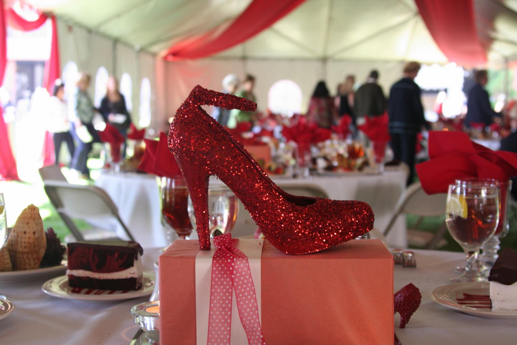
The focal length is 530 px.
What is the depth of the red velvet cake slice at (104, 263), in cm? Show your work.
Opposite edges: (67, 264), (142, 266)
Physical size across the line of sight ≈ 12.7 cm
Size in the image = sqrt((142 - 67)^2 + (266 - 264)^2) = 75 px
Distance = focal length * physical size / size in the image = 530 * 12.7 / 75 = 89.7 cm
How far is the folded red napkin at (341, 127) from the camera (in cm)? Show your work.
Opposite edges: (333, 132), (350, 116)
Physical size across the line of sight ≈ 18.8 cm
Size in the image = sqrt((350 - 333)^2 + (132 - 116)^2) = 23 px
Distance = focal length * physical size / size in the image = 530 * 18.8 / 23 = 433.2 cm
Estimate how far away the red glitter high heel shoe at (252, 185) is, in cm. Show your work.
Opposite edges: (191, 90), (355, 238)
Physical size across the line of sight ≈ 28.2 cm
Size in the image = sqrt((355 - 191)^2 + (238 - 90)^2) = 221 px
Distance = focal length * physical size / size in the image = 530 * 28.2 / 221 = 67.6 cm
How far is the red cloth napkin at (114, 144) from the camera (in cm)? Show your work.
Opposite edges: (102, 131), (118, 162)
Physical size across the line of sight ≈ 20.8 cm
Size in the image = sqrt((118 - 102)^2 + (162 - 131)^2) = 35 px
Distance = focal length * physical size / size in the image = 530 * 20.8 / 35 = 315.0 cm
